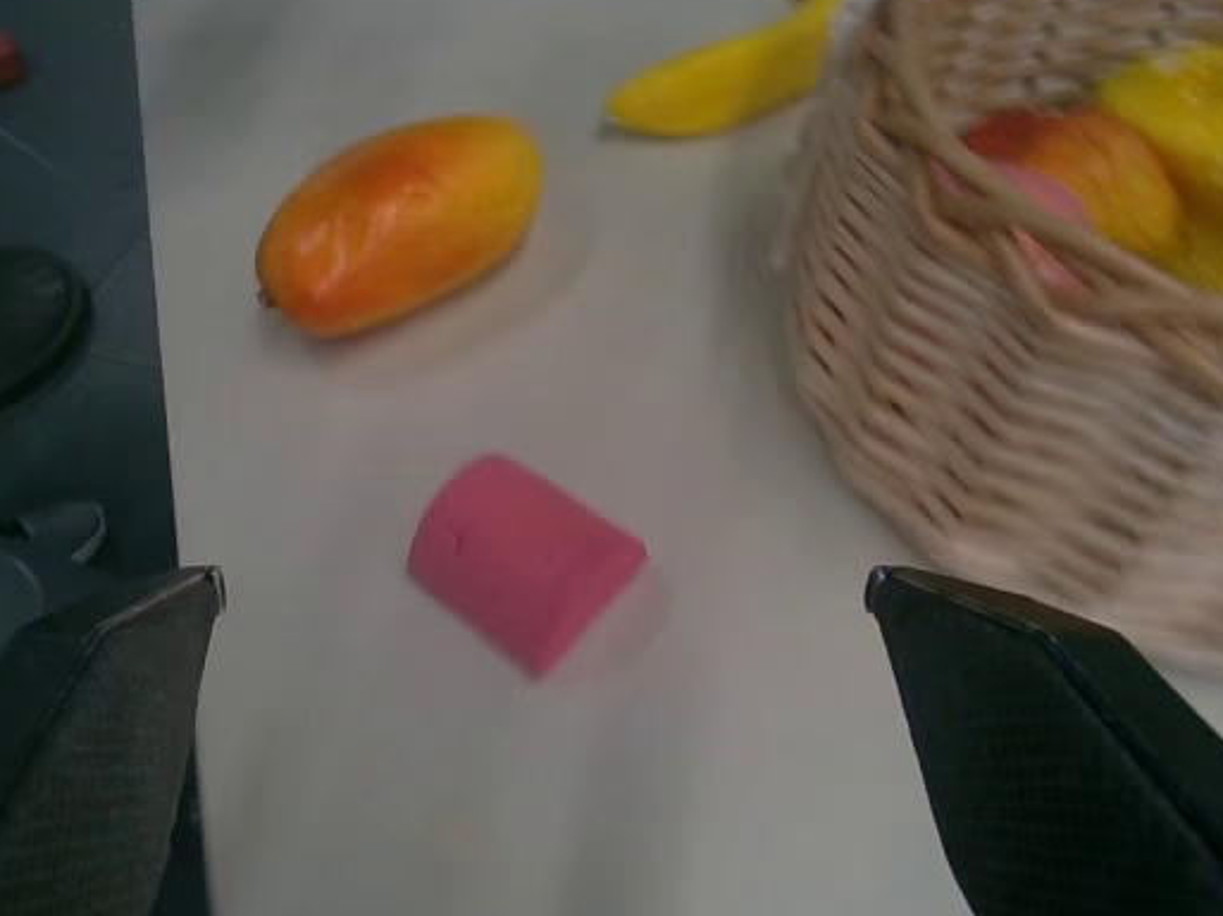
> What's the real length of the mango at (x=418, y=208), longest dimension? No need to be exact.
I make the mango at (x=418, y=208) about 0.10 metres.
> Looking at the mango at (x=418, y=208), how wide is it? No need to be exact.
I'd put it at 0.06 metres.
> Tell me the distance between the basket at (x=1069, y=444) and the mango at (x=418, y=208). No need to be exact.
0.19 metres or so.
